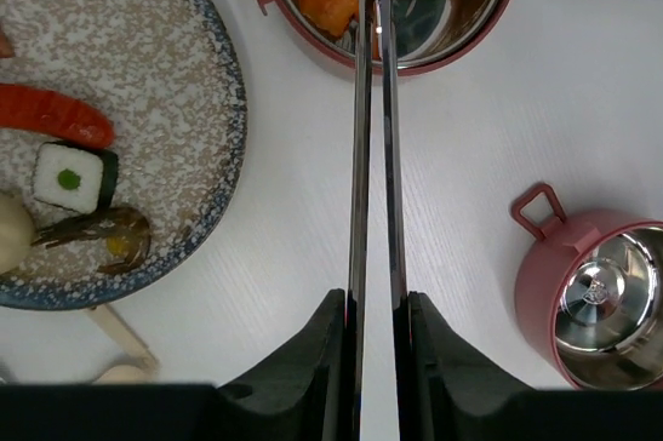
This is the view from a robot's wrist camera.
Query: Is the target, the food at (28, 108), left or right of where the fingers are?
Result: Left for the food at (28, 108).
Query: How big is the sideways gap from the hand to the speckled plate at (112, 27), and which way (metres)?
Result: About 0.185 metres to the left.
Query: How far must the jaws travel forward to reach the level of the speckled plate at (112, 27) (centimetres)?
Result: The speckled plate at (112, 27) is 22.8 centimetres ahead.
